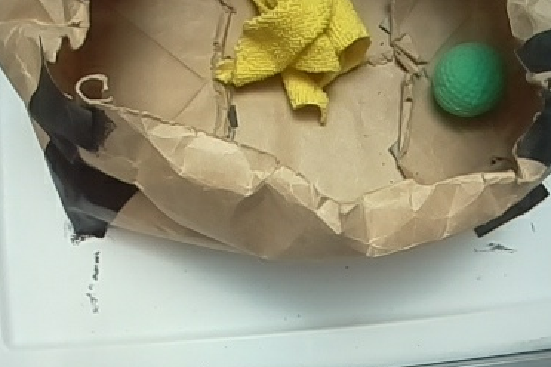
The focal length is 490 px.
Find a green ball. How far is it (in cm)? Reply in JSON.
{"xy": [467, 82], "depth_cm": 26.3}
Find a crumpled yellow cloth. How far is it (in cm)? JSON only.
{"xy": [294, 24], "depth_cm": 24.8}
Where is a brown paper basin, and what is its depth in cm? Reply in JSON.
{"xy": [252, 197], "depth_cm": 18.0}
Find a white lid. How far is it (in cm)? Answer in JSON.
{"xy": [252, 317], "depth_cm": 28.5}
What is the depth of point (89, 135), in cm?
18.7
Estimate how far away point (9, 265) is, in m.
0.292
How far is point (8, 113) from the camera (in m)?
0.300
